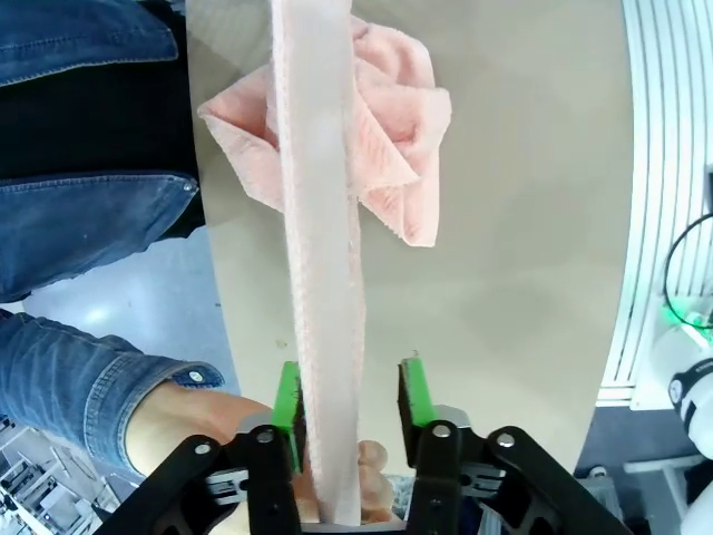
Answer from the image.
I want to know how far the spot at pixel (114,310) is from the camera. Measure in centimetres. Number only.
204.4
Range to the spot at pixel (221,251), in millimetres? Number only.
605
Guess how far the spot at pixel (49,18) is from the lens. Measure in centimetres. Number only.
28.9
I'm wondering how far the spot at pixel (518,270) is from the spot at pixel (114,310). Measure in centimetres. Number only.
224.3
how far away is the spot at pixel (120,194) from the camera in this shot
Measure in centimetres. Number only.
41.9
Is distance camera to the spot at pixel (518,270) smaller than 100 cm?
Yep.
